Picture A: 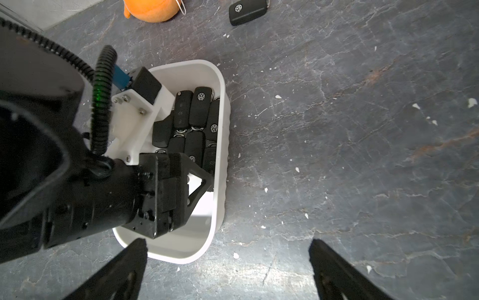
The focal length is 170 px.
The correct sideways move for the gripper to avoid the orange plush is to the right.
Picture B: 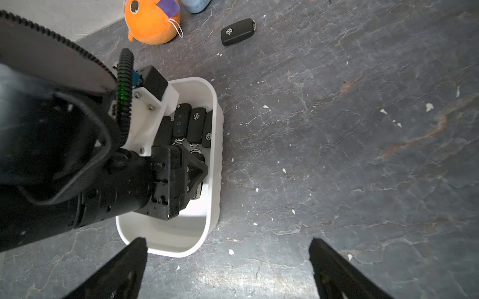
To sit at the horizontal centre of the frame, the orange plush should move right.
